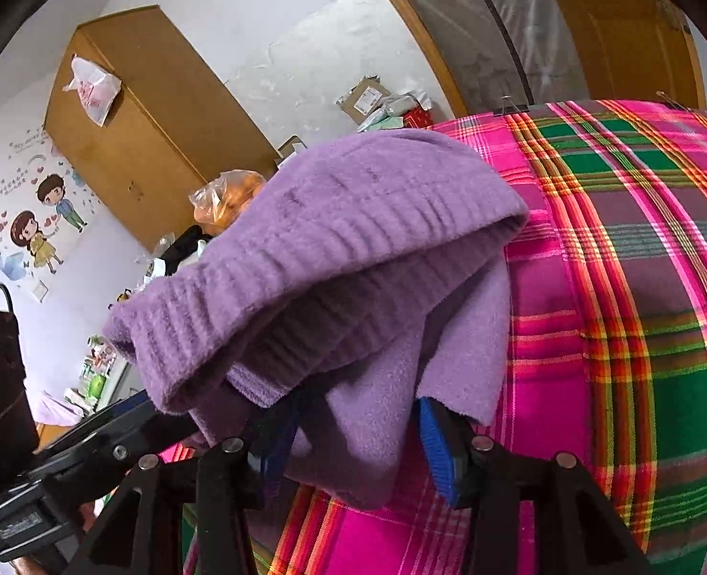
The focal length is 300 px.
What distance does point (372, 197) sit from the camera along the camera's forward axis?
9.1 cm

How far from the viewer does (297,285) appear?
7.6cm

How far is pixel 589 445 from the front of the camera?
69mm

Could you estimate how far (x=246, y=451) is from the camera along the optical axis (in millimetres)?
69

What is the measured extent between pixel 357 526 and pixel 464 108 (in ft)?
4.83

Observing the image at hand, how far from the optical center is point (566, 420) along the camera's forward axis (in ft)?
0.27

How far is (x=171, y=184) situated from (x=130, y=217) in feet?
1.64

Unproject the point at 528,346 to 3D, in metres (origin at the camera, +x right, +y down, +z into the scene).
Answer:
(0.076, 0.024, 0.110)

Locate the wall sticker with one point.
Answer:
(39,222)

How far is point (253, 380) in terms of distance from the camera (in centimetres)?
8.7

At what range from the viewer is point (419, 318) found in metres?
0.11

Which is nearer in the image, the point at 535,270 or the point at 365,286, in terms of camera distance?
the point at 365,286

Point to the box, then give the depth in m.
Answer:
(365, 99), 1.084 m

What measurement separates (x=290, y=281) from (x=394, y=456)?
7.0 cm

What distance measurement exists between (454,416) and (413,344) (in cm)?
3.0

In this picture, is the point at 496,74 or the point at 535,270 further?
the point at 496,74

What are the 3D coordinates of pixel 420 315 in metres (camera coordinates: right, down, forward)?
(0.025, 0.010, 0.107)

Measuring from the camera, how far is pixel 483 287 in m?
0.11
